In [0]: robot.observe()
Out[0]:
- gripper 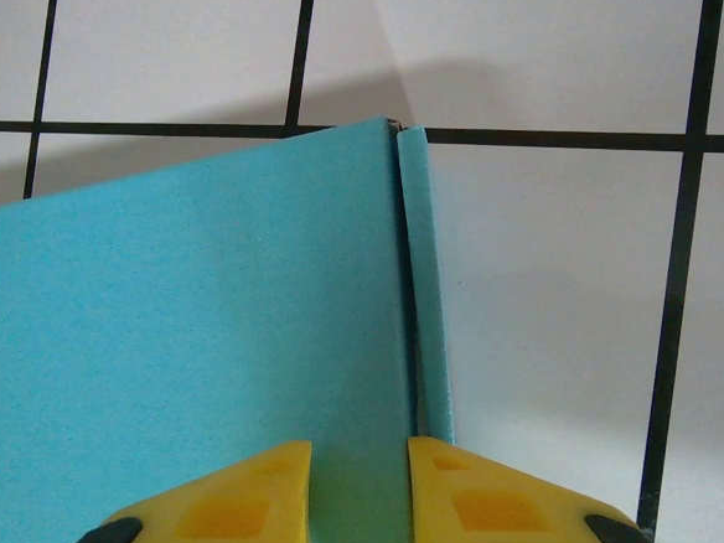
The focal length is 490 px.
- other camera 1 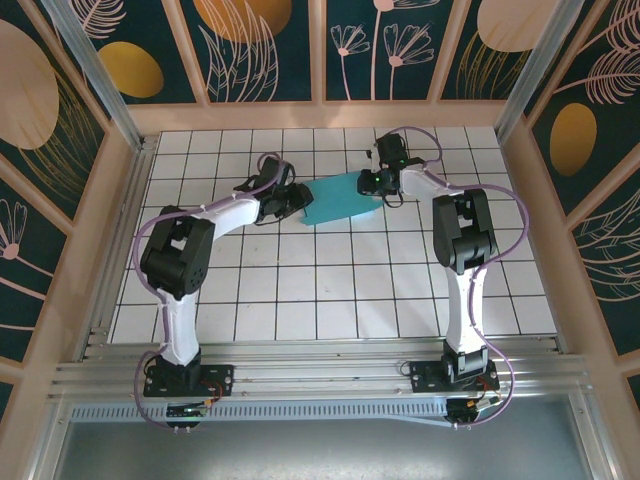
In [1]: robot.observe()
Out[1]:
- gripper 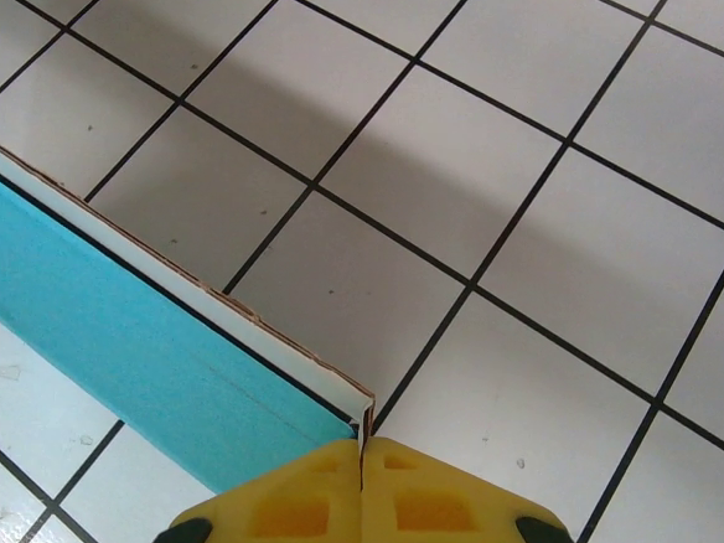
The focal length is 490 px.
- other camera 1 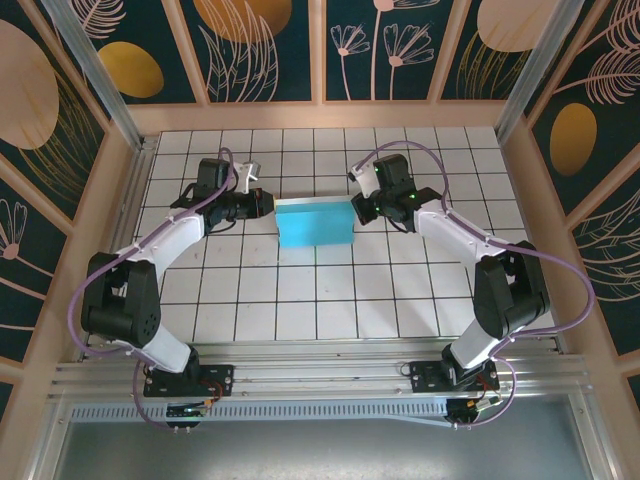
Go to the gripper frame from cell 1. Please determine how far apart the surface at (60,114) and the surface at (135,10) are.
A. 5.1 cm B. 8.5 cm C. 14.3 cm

B.

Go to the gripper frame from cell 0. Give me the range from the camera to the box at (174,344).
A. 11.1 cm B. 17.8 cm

A.

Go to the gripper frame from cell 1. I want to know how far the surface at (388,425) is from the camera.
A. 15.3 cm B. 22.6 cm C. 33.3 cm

B.

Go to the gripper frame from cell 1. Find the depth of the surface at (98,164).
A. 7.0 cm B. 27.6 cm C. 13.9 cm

B.

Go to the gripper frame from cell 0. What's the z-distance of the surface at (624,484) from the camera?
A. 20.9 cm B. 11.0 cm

B.

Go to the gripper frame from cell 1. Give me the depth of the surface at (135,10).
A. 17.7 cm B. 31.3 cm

B.

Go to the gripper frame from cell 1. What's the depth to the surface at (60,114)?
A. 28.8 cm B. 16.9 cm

A.

